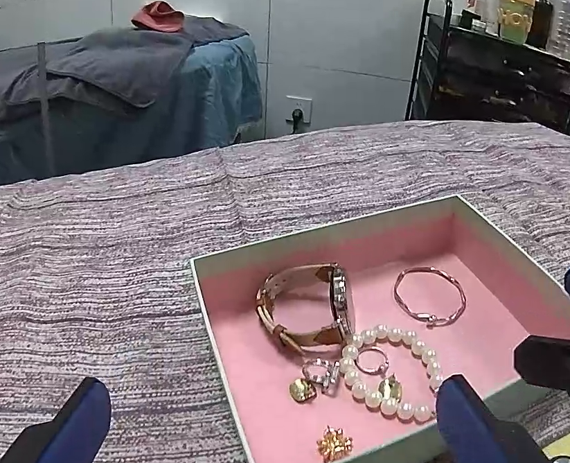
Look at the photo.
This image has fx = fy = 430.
I want to know how far the watch @ (314, 308) is from the camera. [centimeters] Roughly is fine. Leave out the unit.
28

What is the distance between the camera and the surface at (460, 322)? [centimeters] Roughly is fine. Leave out the unit.
26

Looking at this photo, what's the depth of the surface at (235, 304)? [centimeters] Roughly is fine. Leave out the unit.
28

